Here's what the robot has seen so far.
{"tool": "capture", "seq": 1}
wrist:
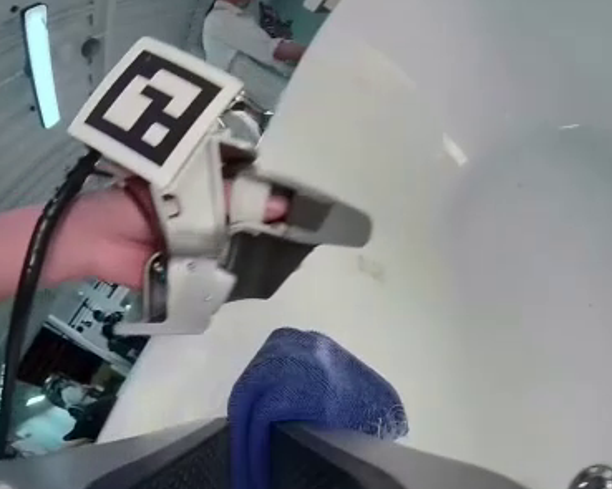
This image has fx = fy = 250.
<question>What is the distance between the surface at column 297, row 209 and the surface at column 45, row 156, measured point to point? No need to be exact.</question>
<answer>Somewhere around 361 centimetres.</answer>
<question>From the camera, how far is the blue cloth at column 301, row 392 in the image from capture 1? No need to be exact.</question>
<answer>The blue cloth at column 301, row 392 in the image from capture 1 sits about 9 centimetres away.</answer>
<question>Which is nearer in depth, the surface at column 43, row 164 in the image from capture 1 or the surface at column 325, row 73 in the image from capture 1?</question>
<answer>The surface at column 325, row 73 in the image from capture 1 is in front.</answer>
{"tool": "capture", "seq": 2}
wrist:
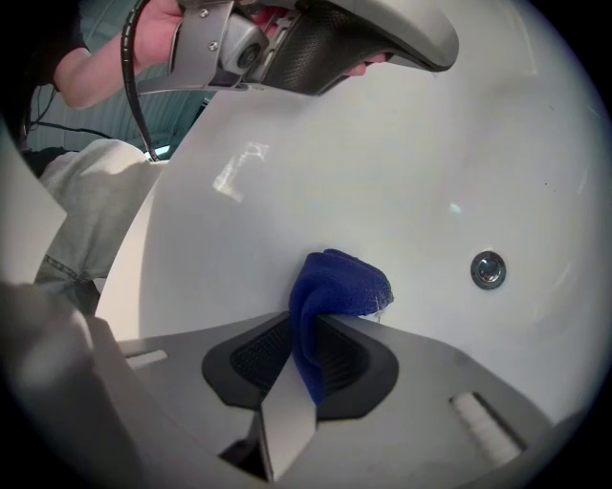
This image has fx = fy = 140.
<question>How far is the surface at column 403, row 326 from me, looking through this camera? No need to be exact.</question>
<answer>19 centimetres, roughly.</answer>
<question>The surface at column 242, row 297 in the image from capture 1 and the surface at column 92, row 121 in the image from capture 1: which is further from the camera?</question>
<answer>Looks like the surface at column 242, row 297 in the image from capture 1.</answer>
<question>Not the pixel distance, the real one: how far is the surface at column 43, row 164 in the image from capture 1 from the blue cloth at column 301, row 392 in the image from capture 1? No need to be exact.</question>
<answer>The distance is about 372 centimetres.</answer>
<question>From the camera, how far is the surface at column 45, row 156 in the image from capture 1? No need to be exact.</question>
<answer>Maybe 197 centimetres.</answer>
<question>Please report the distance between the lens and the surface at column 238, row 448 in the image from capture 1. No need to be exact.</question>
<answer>Depth: 8 centimetres.</answer>
